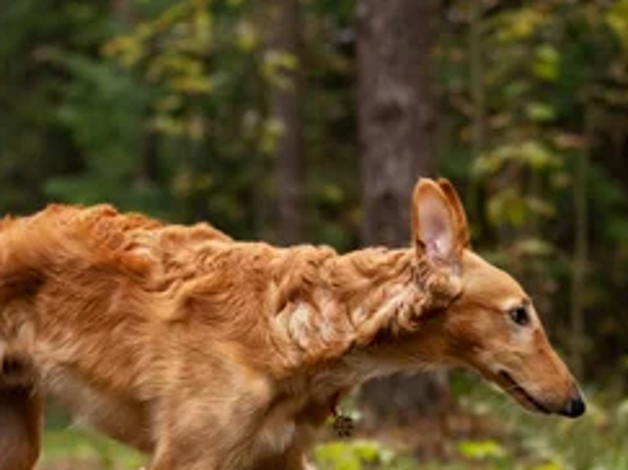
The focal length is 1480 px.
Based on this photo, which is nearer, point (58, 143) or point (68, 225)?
point (68, 225)

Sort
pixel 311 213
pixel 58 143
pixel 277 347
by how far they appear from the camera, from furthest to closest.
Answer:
pixel 58 143
pixel 311 213
pixel 277 347

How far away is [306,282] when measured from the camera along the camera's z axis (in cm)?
567

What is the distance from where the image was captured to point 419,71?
40.7 feet

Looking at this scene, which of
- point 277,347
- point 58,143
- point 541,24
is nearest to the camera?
point 277,347

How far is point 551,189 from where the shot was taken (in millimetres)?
16481

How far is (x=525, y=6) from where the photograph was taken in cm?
1549

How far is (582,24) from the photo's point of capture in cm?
1662

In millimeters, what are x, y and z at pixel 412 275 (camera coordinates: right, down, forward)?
(370, 152, 5595)

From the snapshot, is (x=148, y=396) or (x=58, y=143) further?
(x=58, y=143)

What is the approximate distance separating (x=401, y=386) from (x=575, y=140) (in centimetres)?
273

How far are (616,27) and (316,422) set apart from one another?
32.7 feet

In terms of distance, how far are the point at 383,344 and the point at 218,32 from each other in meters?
13.1

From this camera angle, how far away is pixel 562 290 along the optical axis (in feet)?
60.9

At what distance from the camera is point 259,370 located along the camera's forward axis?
5.52 meters

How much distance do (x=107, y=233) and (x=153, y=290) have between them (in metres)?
0.43

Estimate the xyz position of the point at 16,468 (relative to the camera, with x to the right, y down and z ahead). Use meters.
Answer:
(-1.33, 1.05, 6.54)

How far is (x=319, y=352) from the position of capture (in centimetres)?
554

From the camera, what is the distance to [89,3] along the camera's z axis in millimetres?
23703

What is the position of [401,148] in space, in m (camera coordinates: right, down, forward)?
(0.72, -0.71, 12.23)

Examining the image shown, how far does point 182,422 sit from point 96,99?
1352 centimetres

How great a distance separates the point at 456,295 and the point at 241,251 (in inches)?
35.5

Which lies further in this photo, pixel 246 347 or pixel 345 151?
pixel 345 151
